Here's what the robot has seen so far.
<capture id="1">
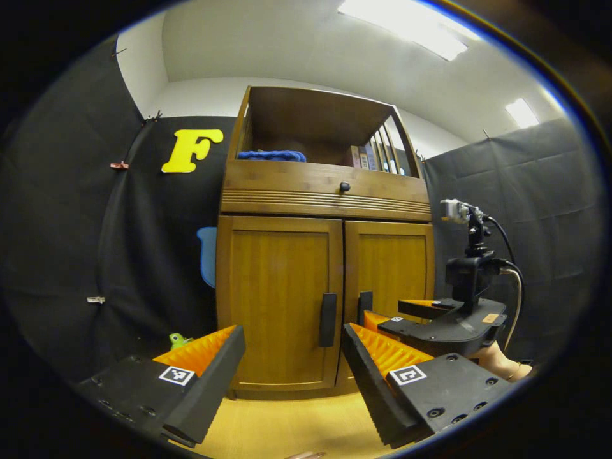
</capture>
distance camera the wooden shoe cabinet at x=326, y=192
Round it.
52 centimeters
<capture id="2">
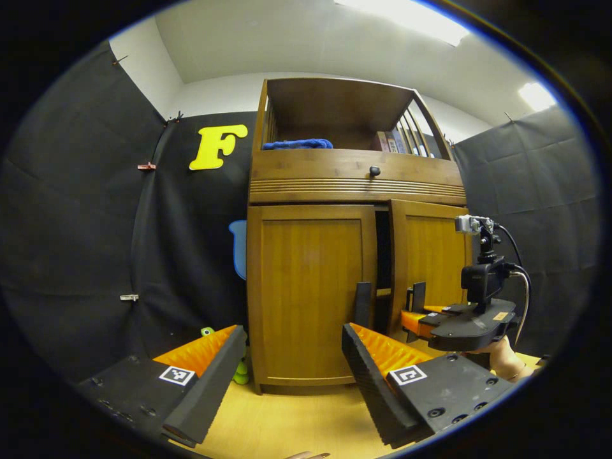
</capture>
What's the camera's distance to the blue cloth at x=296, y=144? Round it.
55 centimeters
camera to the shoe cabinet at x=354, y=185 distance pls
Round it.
47 centimeters
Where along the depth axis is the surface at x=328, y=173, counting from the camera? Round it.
48 centimeters
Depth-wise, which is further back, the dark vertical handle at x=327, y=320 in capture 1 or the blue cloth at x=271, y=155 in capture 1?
the blue cloth
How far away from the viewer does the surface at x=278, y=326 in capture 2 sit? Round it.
43 centimeters
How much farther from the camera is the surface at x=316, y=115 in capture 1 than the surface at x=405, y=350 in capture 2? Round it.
73 centimeters
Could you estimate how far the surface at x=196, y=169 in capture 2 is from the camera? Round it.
93 centimeters
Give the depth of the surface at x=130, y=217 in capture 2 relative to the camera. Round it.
75 centimeters
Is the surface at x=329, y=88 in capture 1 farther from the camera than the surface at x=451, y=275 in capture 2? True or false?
true
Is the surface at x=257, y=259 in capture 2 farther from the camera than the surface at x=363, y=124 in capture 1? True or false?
false
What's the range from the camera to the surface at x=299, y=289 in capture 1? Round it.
47 centimeters
